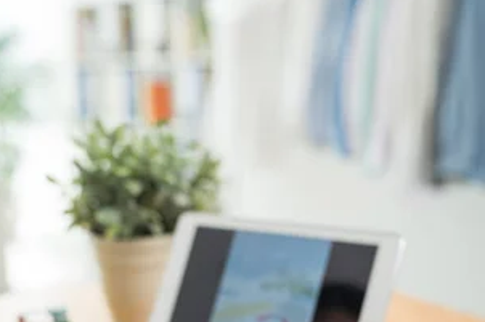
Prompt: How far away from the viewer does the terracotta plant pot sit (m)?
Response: Its depth is about 1.64 m.

